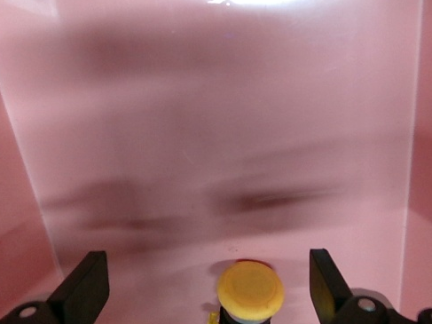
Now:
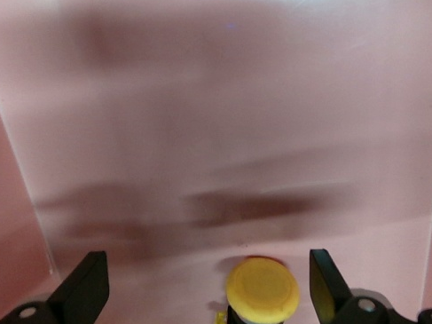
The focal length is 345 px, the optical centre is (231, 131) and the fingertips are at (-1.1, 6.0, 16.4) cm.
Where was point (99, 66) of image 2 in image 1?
[102, 77]
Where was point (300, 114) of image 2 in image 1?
[287, 118]
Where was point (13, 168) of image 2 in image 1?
[21, 170]
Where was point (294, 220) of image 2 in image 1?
[283, 220]
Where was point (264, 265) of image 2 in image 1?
[252, 268]
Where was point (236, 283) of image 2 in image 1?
[226, 284]
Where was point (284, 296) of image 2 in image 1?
[270, 294]
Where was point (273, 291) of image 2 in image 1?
[260, 290]
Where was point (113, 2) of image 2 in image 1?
[115, 22]
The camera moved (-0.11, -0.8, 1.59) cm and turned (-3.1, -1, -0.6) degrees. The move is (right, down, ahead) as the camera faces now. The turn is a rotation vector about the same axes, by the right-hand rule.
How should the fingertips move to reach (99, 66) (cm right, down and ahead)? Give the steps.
Same point in image 1: (102, 77)
Lens distortion: small
Without the rotation = (102, 77) rotated by (3.1, 1, 0.6) degrees = (108, 57)
Shift in x = 108 - 99 = 9 px, too small to triangulate
Estimated depth ~ 16.2 cm
Right of the camera = (x - centre x) * depth / focal length = (99 - 231) * 16.2 / 345 = -6.2 cm
Down from the camera = (y - centre y) * depth / focal length = (66 - 131) * 16.2 / 345 = -3.1 cm
From the fingertips = (right, down, depth) - fingertips = (-6.2, -3.1, 16.2) - (-1.1, 6.0, 16.4) = (-5.1, -9.1, -0.2) cm
Would the fingertips close on that exact spot? no
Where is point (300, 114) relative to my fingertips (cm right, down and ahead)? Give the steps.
Same point in image 1: (287, 118)
Lens distortion: small
Without the rotation = (287, 118) rotated by (3.1, 1, 0.6) degrees = (294, 100)
Shift in y = 100 - 114 = -14 px
Pixels from centre = 100 - 131 = -31 px
Depth = (focal length * move down - pixels from centre * move ahead) / shift = (345 * (-0.8) - (-31) * 1.59) / (-14) = (-276 - (-49.29)) / (-14) = -226.71 / (-14) = 16.2 cm
Right of the camera = (x - centre x) * depth / focal length = (300 - 231) * 16.2 / 345 = 3.2 cm
Down from the camera = (y - centre y) * depth / focal length = (114 - 131) * 16.2 / 345 = -0.8 cm
From the fingertips = (right, down, depth) - fingertips = (3.2, -0.8, 16.2) - (-1.1, 6.0, 16.4) = (4.3, -6.8, -0.2) cm
Would the fingertips close on that exact spot? no
